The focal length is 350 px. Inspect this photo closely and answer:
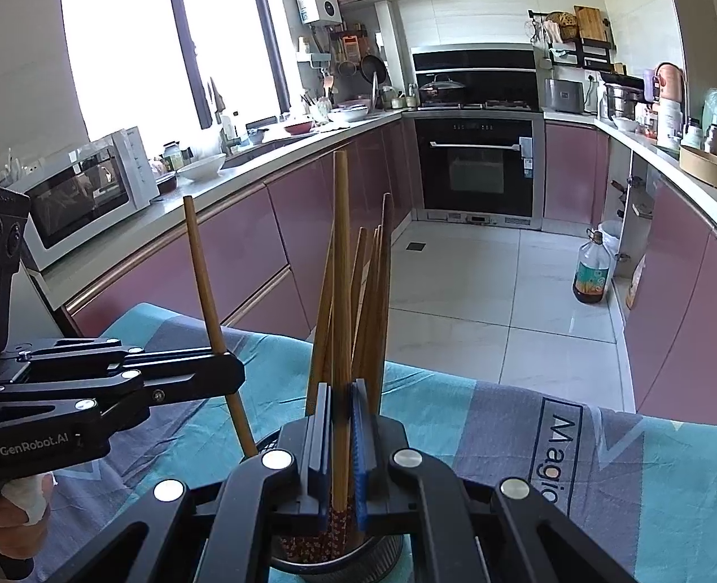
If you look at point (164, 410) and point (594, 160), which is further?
point (594, 160)

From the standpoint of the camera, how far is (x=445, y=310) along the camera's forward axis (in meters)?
1.57

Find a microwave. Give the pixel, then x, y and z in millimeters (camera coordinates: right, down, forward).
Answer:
(82, 194), at (-710, -265, 664)

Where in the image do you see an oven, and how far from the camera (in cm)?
[477,166], 202.9 cm

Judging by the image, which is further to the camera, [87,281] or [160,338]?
[87,281]

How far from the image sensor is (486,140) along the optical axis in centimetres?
189.8

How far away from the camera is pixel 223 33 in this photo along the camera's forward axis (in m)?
1.49

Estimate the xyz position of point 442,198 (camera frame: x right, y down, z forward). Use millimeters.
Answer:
(581, -641, 2274)

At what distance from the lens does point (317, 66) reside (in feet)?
6.48

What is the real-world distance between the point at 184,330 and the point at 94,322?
36.8 centimetres

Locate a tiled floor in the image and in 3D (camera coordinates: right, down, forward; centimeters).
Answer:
(477, 301), at (56.7, 4.6, 157.9)

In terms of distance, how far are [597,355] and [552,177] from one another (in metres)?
1.19

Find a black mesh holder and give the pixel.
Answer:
(336, 567)

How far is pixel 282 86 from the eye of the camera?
2.00 metres

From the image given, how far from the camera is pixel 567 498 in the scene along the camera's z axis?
18.9 centimetres

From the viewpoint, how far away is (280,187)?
113.6 centimetres

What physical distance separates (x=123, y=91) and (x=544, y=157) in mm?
2255

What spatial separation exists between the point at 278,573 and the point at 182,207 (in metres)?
0.83

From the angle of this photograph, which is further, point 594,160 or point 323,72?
point 323,72

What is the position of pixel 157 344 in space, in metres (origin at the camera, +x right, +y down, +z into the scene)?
(-0.279, 0.071, 0.421)

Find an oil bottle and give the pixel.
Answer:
(593, 273)

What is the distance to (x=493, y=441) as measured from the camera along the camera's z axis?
24.6 centimetres
